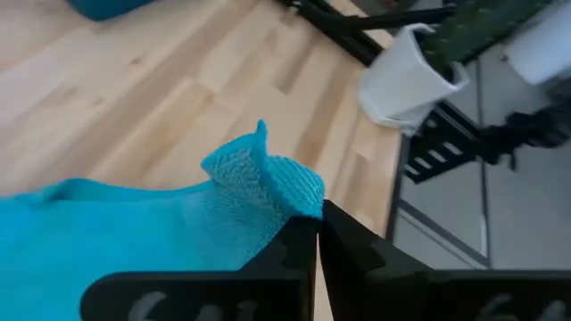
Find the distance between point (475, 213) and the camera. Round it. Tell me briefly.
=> That's 209 centimeters.
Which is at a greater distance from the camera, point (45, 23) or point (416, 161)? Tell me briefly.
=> I'd go with point (416, 161).
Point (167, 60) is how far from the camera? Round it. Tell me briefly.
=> Roughly 39 centimeters.
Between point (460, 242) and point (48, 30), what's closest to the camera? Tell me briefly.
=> That would be point (48, 30).
